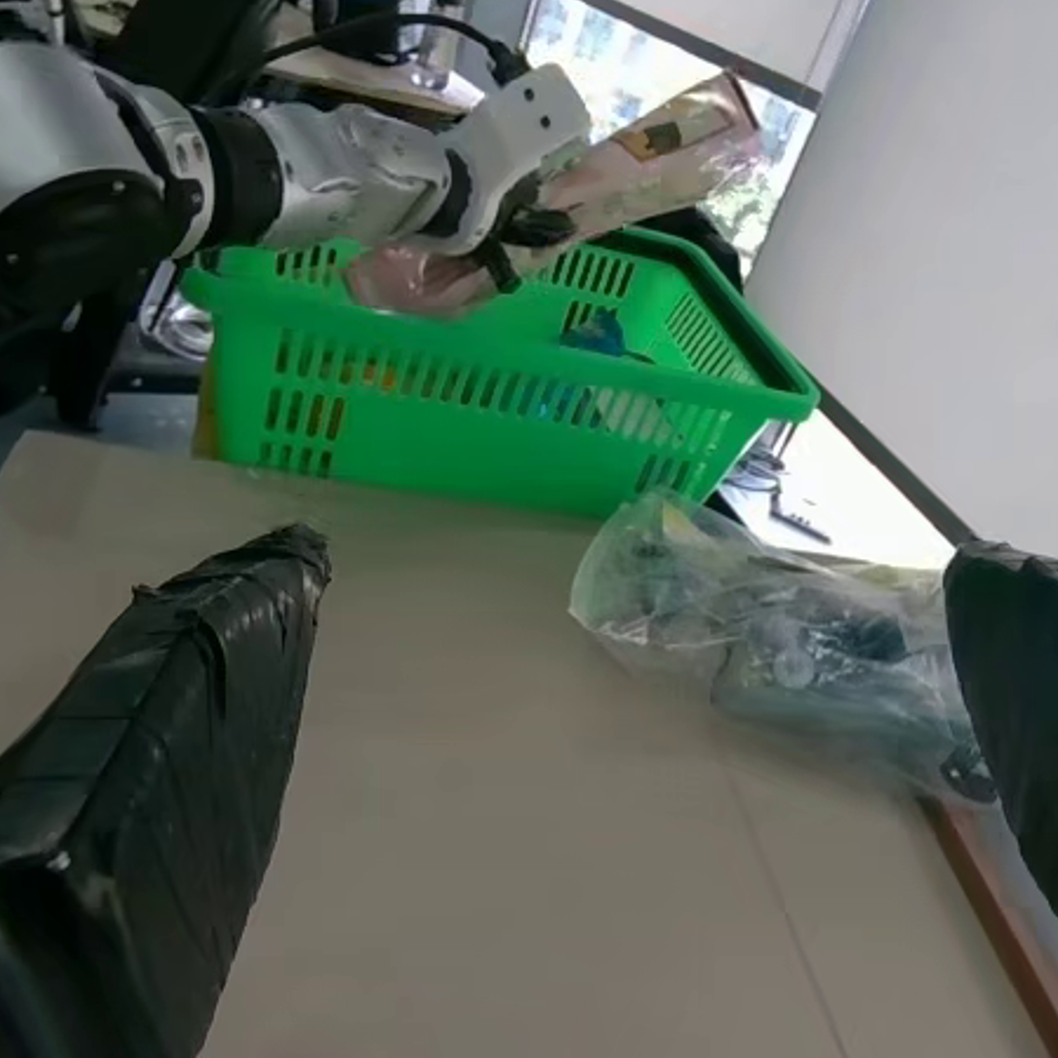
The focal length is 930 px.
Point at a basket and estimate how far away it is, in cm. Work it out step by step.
Position in the image: (501, 403)
Edges: (200, 396), (798, 364)
Size in pixels = sqrt((798 - 200)^2 + (396 - 364)^2) = 599 px
Physical size: about 34.9 cm
Depth = focal length * physical size / size in pixels = 930 * 34.9 / 599 = 54.2 cm
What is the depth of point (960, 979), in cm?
38.2
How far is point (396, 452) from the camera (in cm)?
53.4
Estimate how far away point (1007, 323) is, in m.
0.80
